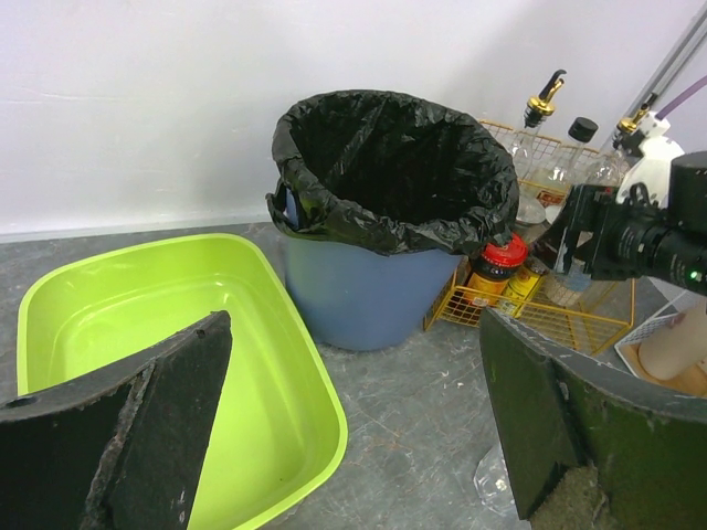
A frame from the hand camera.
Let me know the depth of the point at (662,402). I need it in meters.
0.070 meters
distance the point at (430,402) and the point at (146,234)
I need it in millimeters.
491 millimeters
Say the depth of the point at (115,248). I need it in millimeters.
634 millimeters
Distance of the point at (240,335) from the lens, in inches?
23.0 inches
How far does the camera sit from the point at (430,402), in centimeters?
57.4 centimeters
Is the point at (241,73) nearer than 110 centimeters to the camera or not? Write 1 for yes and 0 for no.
1
